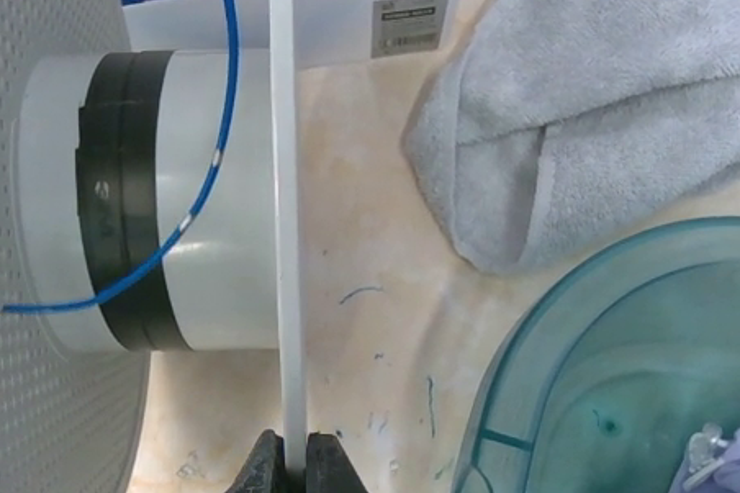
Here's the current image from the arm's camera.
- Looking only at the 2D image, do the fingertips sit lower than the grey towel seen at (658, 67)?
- Yes.
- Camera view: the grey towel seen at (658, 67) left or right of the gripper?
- I'm going with right.
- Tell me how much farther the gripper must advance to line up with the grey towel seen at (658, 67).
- 16.6cm ahead.
